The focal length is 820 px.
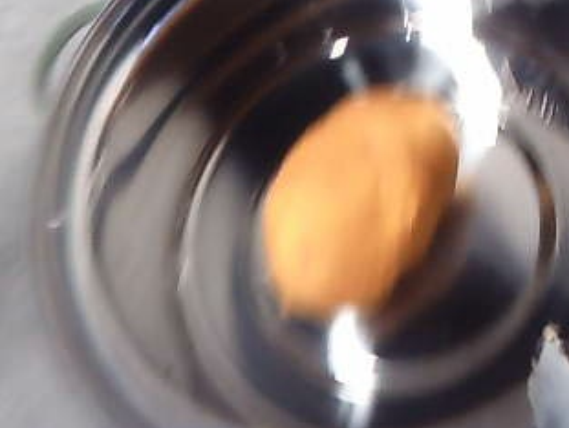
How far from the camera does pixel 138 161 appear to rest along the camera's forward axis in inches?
13.17

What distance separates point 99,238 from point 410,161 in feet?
0.397

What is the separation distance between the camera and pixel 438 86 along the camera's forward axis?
1.147 ft

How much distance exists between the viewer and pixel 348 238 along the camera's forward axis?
0.979ft

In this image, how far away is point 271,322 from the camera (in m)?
0.343

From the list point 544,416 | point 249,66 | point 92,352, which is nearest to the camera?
point 544,416

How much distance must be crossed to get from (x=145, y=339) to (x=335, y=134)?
103 millimetres

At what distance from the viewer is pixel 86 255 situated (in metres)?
0.307

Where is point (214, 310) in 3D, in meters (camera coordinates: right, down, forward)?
(-0.029, 0.039, 0.337)

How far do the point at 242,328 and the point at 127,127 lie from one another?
3.74 inches

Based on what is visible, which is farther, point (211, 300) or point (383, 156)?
point (211, 300)

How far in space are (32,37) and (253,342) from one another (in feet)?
0.991

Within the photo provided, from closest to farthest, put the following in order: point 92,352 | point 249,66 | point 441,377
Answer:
point 92,352, point 441,377, point 249,66

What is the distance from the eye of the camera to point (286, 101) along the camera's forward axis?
1.232ft

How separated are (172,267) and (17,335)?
0.533 ft

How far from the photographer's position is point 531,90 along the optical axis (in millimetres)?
324

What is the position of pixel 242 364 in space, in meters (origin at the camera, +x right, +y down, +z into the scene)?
(-0.017, 0.060, 0.328)

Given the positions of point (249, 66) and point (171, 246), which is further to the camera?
point (249, 66)

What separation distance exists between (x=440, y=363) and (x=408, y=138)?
3.39 inches

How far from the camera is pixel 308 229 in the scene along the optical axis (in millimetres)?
303

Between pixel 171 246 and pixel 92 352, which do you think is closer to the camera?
pixel 92 352

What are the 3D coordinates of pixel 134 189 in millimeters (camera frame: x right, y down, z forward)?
(-61, -10, 332)

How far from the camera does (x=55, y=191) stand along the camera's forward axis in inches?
12.31
